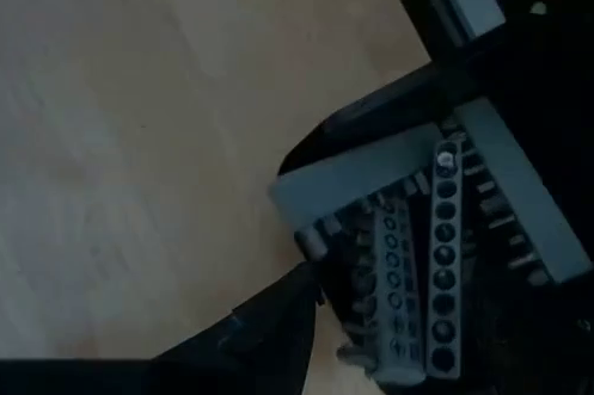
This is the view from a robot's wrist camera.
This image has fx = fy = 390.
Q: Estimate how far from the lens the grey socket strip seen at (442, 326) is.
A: The z-distance from the camera to the grey socket strip seen at (442, 326) is 5 in.
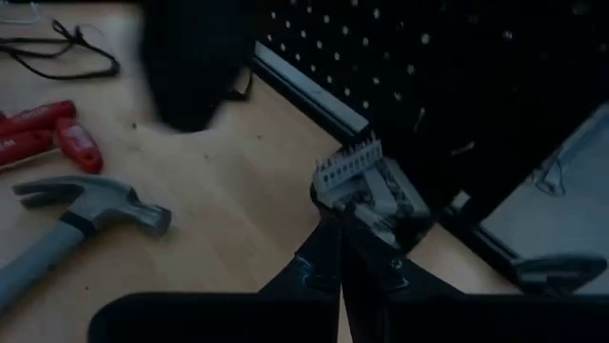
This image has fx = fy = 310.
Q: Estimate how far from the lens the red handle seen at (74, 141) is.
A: The z-distance from the camera to the red handle seen at (74, 141) is 11 in.
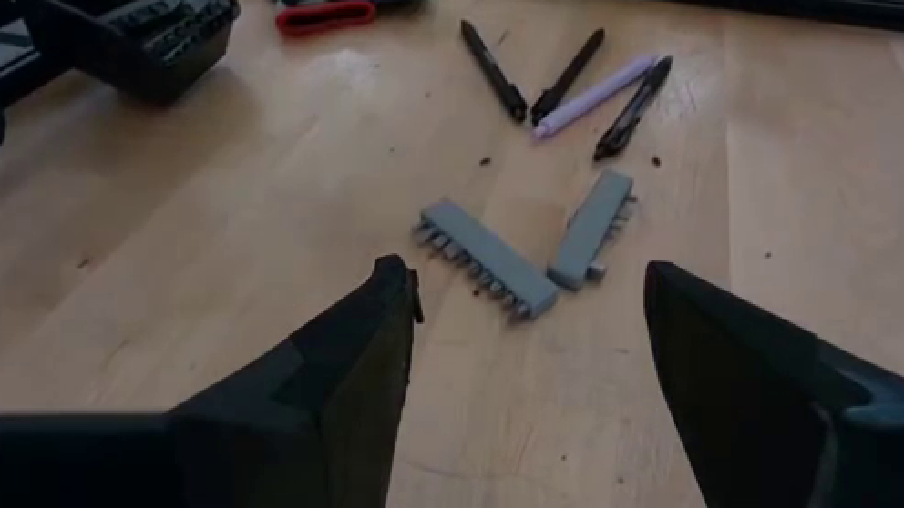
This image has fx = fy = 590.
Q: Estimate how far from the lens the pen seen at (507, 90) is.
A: The z-distance from the camera to the pen seen at (507, 90) is 16 in.
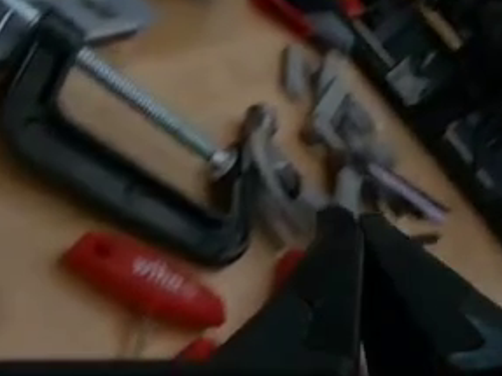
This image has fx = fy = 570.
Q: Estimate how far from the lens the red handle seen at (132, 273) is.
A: The z-distance from the camera to the red handle seen at (132, 273) is 9 in.
